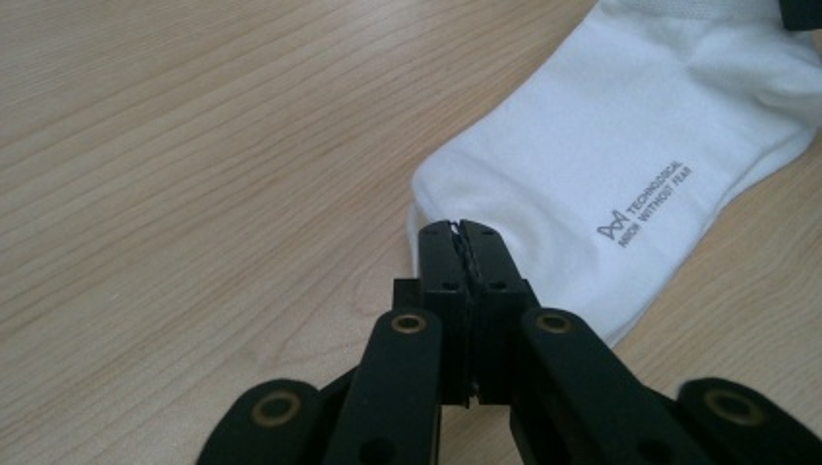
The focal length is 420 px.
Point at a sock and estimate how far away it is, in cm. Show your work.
Position in the image: (665, 111)
Endpoints: (539, 69), (704, 231)
Size in the image = sqrt((704 - 539)^2 + (231 - 69)^2) = 231 px
True size: about 8.6 cm
Depth = focal length * true size / size in the image = 420 * 8.6 / 231 = 15.6 cm
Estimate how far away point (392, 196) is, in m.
0.15
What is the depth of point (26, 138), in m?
0.16
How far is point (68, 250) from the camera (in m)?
0.14
